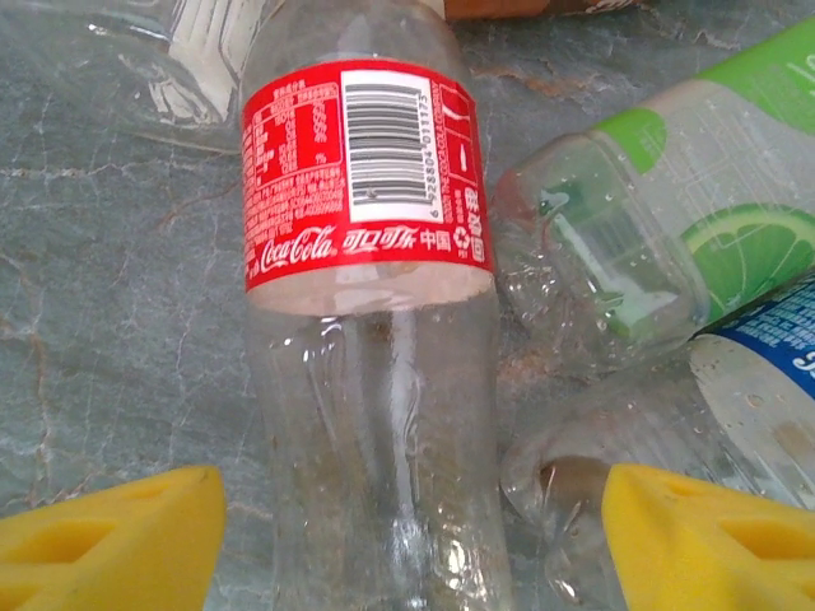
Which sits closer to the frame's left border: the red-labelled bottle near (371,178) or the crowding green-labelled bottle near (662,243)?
The red-labelled bottle

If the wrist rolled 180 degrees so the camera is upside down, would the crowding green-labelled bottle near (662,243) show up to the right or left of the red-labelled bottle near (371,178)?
Left

